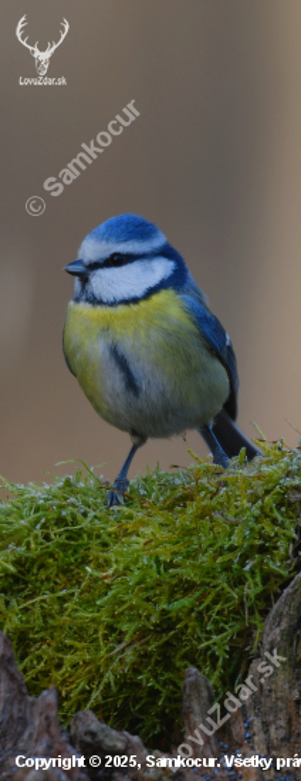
the blue tit bird how wide
(in centimeters) Roughly is fine. Spell it out.

Four centimetres.

